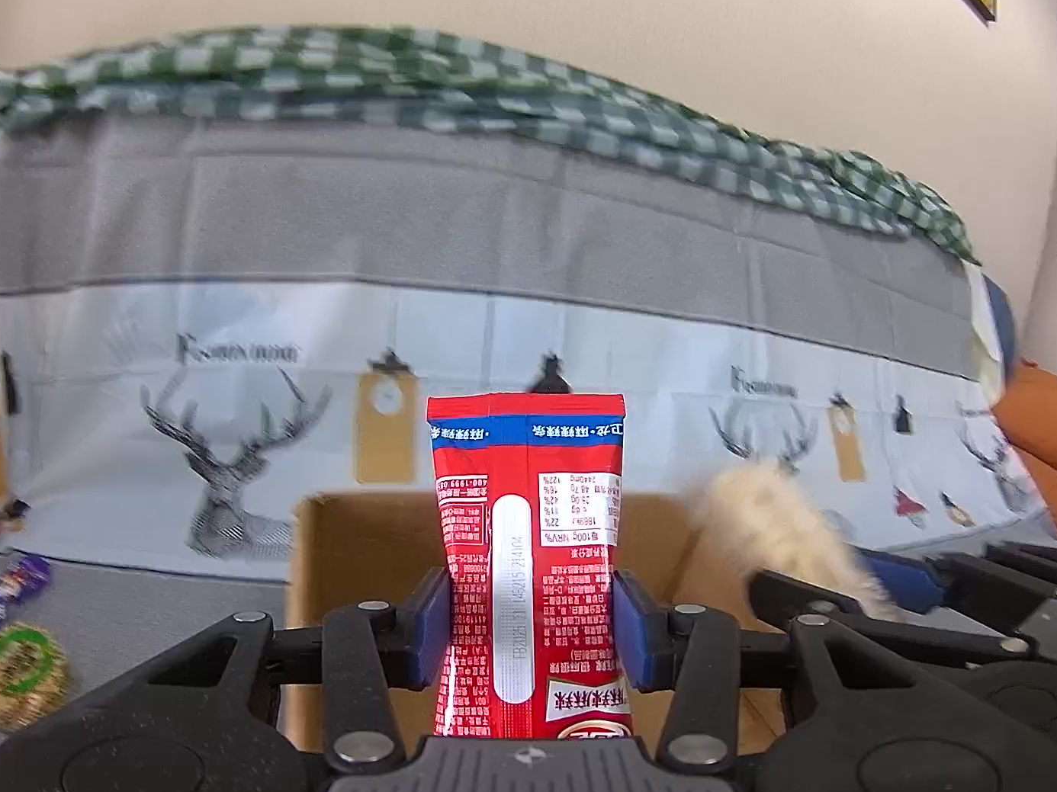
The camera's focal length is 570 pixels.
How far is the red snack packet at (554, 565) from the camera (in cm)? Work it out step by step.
True span ~ 4.3 cm
Edge pixels: (449, 567), (612, 564)
Span in the image = sqrt((612 - 449)**2 + (567 - 564)**2) = 163 px
Depth = focal length * true span / span in the image = 570 * 4.3 / 163 = 15.0 cm
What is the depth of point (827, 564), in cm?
18.4
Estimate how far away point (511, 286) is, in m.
0.560
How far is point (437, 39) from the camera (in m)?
0.576
